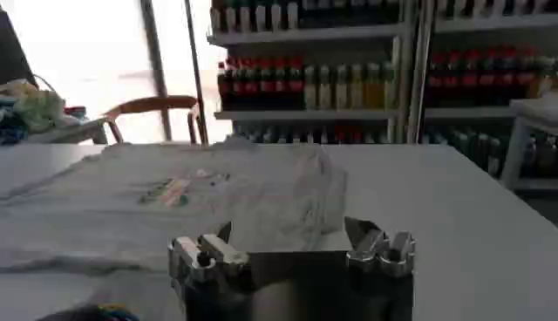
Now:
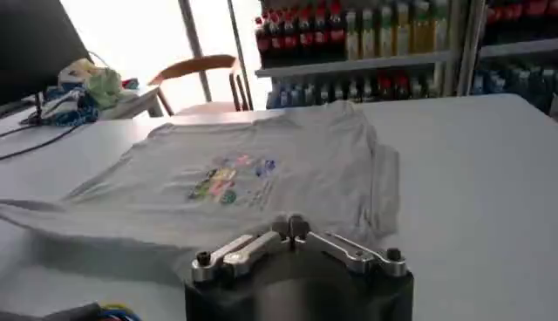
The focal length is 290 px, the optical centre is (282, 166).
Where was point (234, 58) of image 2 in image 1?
[194, 100]
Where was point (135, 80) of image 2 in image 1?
[82, 108]
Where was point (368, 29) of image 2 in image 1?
[325, 83]
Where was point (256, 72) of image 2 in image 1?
[215, 114]
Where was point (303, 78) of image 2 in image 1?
[262, 124]
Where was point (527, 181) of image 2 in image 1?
[460, 227]
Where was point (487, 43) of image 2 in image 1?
[430, 106]
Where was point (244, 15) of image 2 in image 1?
[211, 61]
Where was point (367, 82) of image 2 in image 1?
[324, 133]
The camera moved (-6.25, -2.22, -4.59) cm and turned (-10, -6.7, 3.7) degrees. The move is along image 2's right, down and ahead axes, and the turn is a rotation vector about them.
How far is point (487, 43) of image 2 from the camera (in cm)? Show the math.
In image 1: (430, 106)
Lens distortion: small
Without the rotation = (430, 106) rotated by (10, 6.7, -3.7) degrees = (480, 32)
Disparity in y = 32 − 43 = -11 px
Pixels from centre = 32 − 166 = -134 px
Depth = (focal length × move down − pixels from centre × move ahead) / disparity = (290 × (-2.22) − (-134) × (-4.59)) / (-11) = (-643.8 − 615.06) / (-11) = -1258.86 / (-11) = 114.4 cm
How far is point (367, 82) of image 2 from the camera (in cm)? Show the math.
In image 1: (324, 133)
Lens distortion: small
Without the rotation = (324, 133) rotated by (10, 6.7, -3.7) degrees = (358, 75)
Disparity in x = 358 − 367 = -9 px, too small to triangulate
Estimated depth ≈ 146.6 cm
